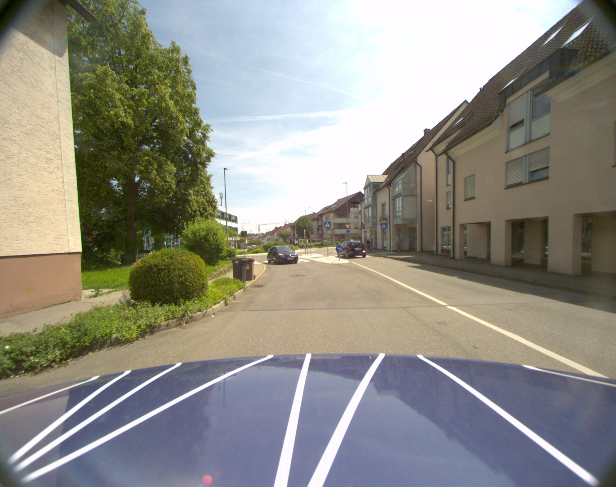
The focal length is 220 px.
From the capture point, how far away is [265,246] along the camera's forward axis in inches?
1552

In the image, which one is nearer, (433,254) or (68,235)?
(68,235)

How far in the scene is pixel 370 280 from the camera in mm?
8620

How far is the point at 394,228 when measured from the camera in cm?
2422

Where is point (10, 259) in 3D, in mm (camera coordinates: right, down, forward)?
(-5859, 257, 4238)

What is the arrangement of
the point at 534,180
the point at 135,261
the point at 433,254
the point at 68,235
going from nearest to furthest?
the point at 68,235 → the point at 534,180 → the point at 135,261 → the point at 433,254

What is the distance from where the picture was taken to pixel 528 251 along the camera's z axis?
11048mm

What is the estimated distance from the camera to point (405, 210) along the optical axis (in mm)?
21835

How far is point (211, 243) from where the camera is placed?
11621mm

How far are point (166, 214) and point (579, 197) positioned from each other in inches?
814

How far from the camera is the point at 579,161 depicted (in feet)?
24.6

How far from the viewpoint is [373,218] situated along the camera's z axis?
29092 mm

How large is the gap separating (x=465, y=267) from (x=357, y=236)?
165 ft

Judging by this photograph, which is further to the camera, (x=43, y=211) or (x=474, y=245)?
(x=474, y=245)

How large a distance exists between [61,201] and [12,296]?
7.22ft

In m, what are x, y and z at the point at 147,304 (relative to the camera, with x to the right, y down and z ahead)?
(-3.15, 1.14, 4.21)

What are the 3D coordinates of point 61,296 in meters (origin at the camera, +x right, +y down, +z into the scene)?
(-5.76, 1.17, 5.03)

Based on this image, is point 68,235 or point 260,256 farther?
point 260,256

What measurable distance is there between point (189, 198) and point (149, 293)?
12060 mm

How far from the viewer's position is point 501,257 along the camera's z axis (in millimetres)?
10633

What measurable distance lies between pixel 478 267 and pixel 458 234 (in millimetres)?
4313

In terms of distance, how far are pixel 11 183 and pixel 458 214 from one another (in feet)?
58.3

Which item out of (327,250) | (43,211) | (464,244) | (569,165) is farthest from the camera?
(327,250)
